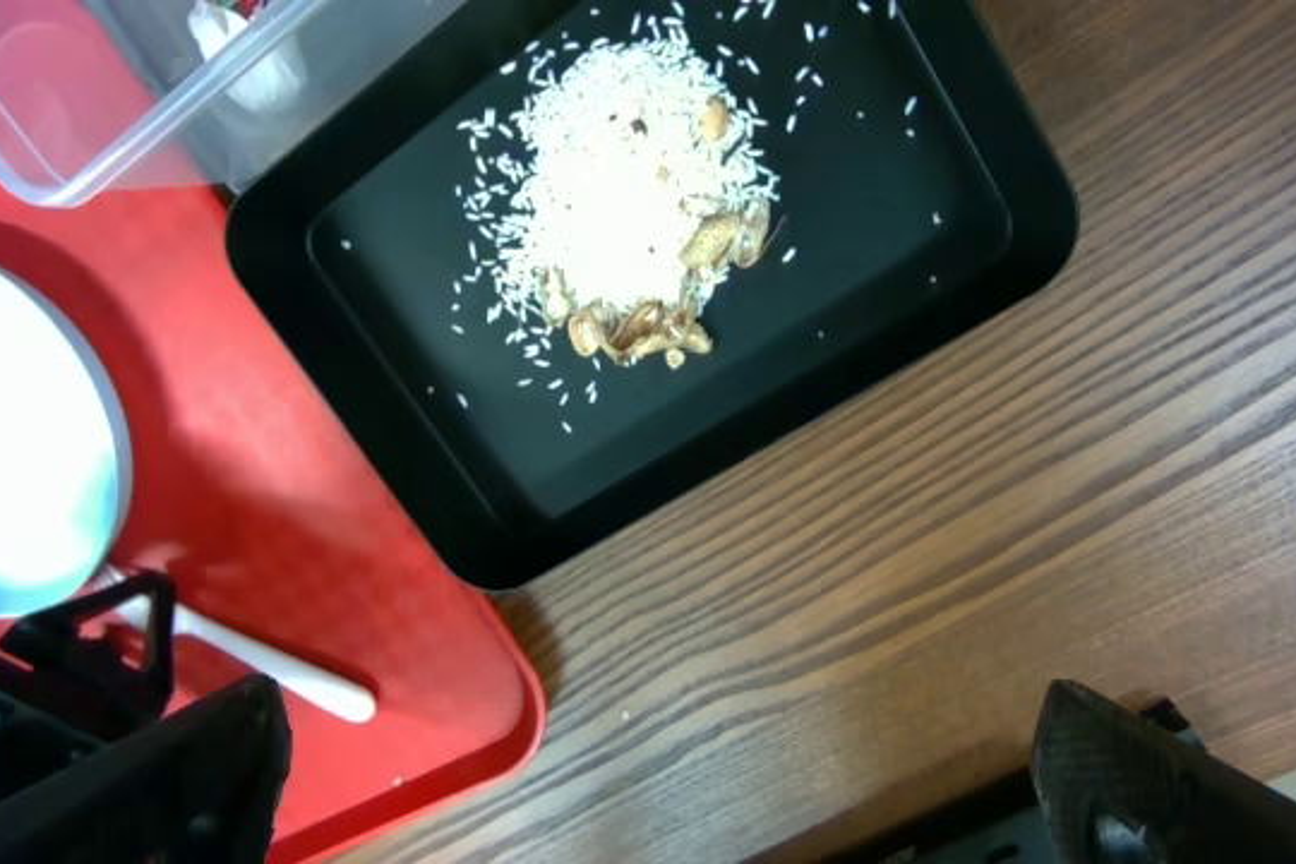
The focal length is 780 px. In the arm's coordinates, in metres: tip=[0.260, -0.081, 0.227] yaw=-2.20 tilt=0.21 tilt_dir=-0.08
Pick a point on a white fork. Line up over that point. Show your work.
White fork: at (322, 687)
Where the gripper would land: (724, 372)
Offset right in the image ≈ -0.195 m
Offset up in the image ≈ -0.163 m
Image right, in the arm's axes = (cos(yaw), sin(yaw)) = (cos(-2.20), sin(-2.20)) = (-0.589, -0.808)
Image up, in the arm's axes = (-sin(yaw), cos(yaw)) = (0.808, -0.589)
Move = offset right · image right + offset up · image up = -0.195 · (-0.589, -0.808) + (-0.163) · (0.808, -0.589) = (-0.017, 0.254) m
Goal = tip + move = (0.260, -0.081) + (-0.017, 0.254) = (0.243, 0.173) m
Length of the move = √((-0.017)² + 0.254²) = 0.255 m
Lined up to begin with (within 0.02 m)? 0.255 ≥ 0.02, so no
